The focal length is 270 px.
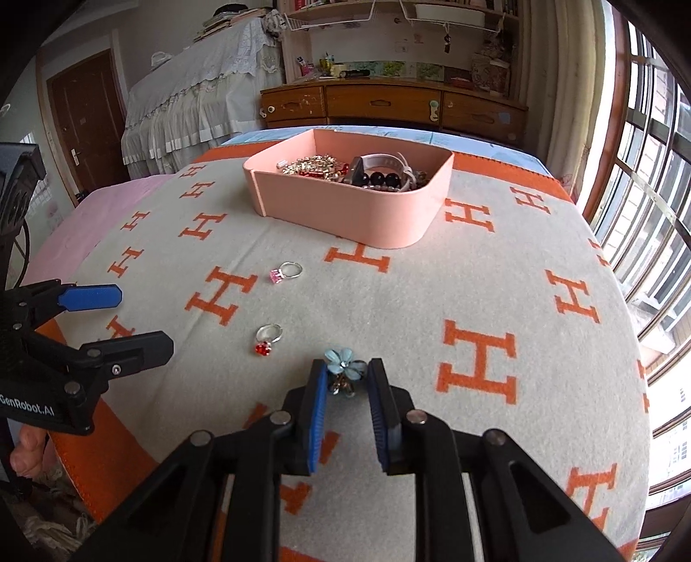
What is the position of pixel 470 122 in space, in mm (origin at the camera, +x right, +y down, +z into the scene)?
(481, -676, 773)

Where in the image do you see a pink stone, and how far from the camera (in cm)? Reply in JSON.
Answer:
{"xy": [286, 273], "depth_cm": 18.1}

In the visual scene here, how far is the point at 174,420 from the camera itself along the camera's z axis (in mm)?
114

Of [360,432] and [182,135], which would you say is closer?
[360,432]

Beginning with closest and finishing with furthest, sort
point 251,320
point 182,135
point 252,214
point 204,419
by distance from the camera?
point 204,419
point 251,320
point 252,214
point 182,135

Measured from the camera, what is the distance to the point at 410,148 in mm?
234

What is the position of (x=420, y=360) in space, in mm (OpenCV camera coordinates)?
(39, 33, 132)

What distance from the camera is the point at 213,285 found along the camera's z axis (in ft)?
0.59

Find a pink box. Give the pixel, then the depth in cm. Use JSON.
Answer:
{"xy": [346, 215], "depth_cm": 18.3}

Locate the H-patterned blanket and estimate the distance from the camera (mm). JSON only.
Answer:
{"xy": [432, 303], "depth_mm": 155}

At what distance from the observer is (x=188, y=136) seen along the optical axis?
1.11 m

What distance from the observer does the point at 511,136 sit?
736 millimetres

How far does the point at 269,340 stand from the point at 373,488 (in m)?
0.10

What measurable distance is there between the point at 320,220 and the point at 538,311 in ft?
0.57

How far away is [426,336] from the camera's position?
14.1 cm

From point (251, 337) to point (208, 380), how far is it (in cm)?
3.7

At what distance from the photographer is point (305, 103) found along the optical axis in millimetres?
944

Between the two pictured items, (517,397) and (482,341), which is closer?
(517,397)

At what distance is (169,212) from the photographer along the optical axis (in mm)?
277

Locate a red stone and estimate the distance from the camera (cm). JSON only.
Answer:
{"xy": [268, 339], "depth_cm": 14.6}

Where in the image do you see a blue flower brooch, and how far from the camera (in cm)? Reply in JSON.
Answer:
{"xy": [346, 363], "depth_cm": 12.5}

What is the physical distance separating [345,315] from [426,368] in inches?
2.19

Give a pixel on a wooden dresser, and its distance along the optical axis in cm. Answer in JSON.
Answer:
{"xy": [388, 103], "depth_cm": 84.5}
